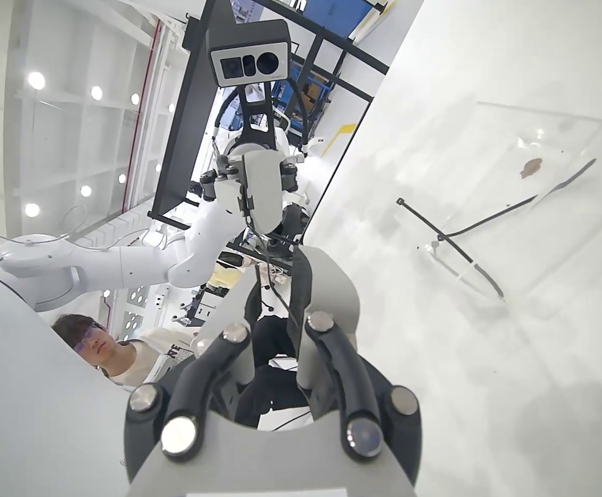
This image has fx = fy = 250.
From the viewpoint of this photo, the spot at pixel 442,283 is 8 in away.
Taking depth into account, the spot at pixel 463,43 and the spot at pixel 118,212 are 205 in apart.
The image puts the spot at pixel 170,111 at a depth of 150 in.
The straight-line distance between the spot at pixel 170,111 and the spot at pixel 541,419 is 192 in.
The scene depth at the spot at pixel 230,80 is 8 in.
Looking at the spot at pixel 210,386 and the spot at pixel 118,212, the one further back is the spot at pixel 118,212.
The depth of the spot at pixel 463,43 exceeds that of the spot at pixel 541,419 by 7 in.
